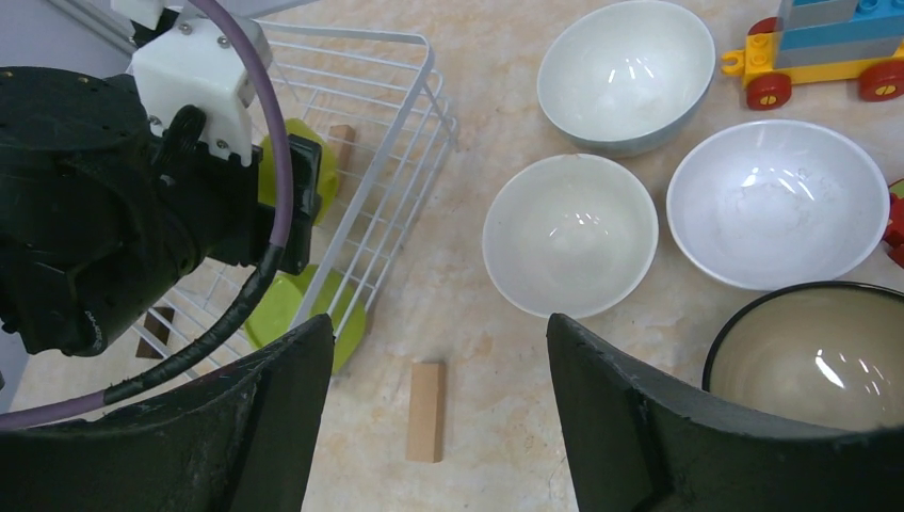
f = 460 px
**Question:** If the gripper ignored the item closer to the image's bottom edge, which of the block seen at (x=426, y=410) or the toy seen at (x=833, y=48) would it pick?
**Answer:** The toy

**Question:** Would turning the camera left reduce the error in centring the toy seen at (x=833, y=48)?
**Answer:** No

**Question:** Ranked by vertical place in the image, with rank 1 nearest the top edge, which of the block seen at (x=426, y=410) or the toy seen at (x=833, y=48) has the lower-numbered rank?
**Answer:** The toy

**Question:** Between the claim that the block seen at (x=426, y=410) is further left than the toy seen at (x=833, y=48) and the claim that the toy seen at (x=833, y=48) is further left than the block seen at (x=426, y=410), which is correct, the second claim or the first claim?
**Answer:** The first claim

